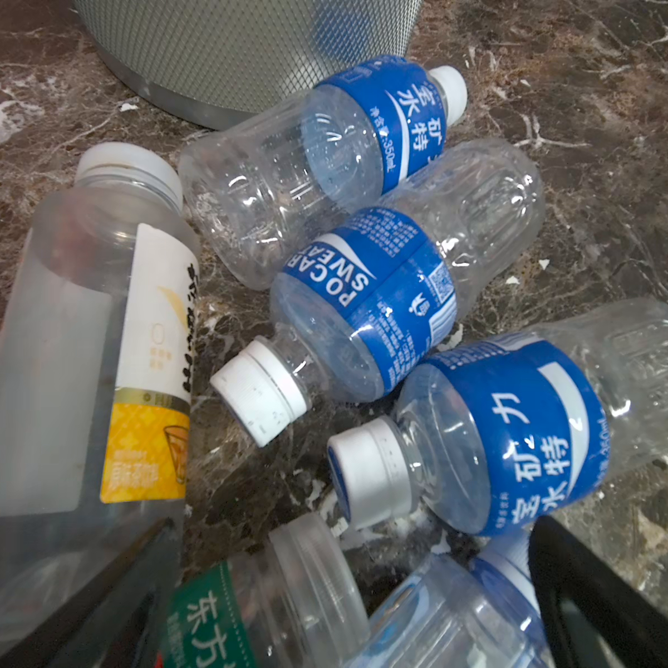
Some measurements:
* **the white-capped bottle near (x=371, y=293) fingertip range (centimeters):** 6.9
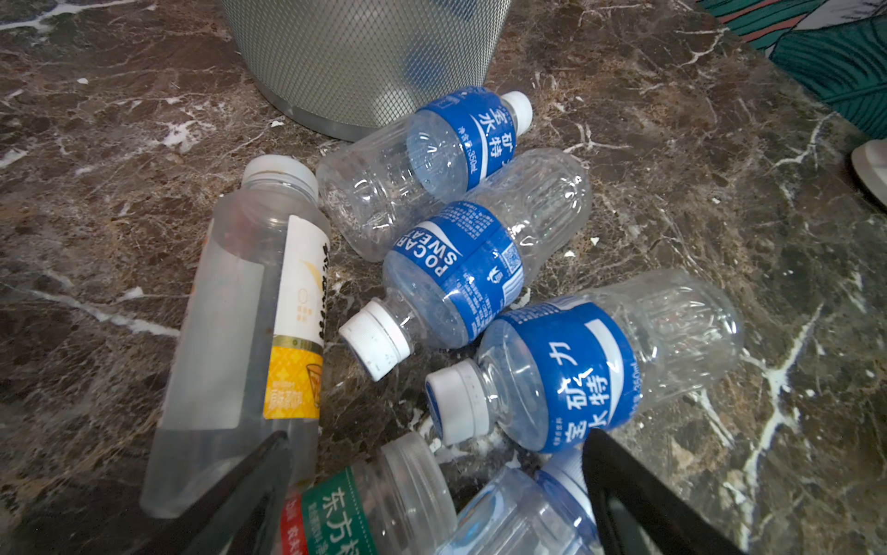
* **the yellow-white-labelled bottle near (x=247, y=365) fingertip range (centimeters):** 7.6
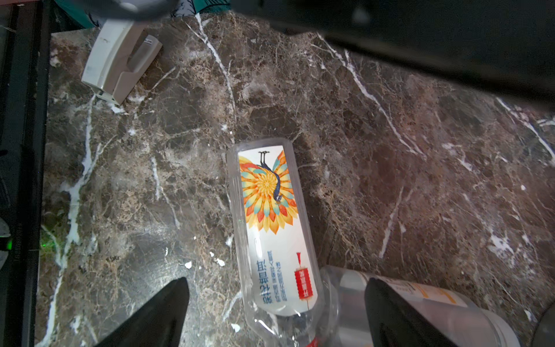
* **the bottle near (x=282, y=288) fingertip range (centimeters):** 4.3
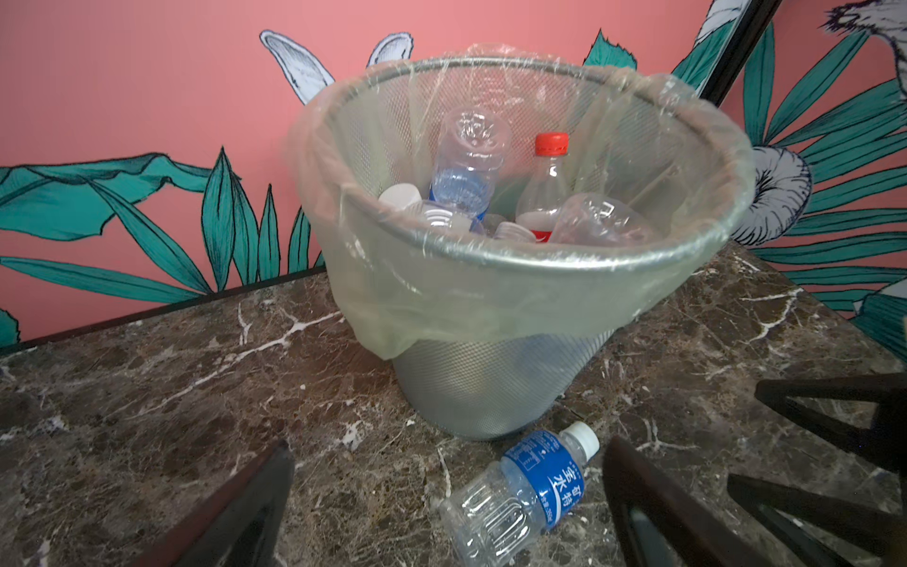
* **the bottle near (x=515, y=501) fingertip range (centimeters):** 21.9
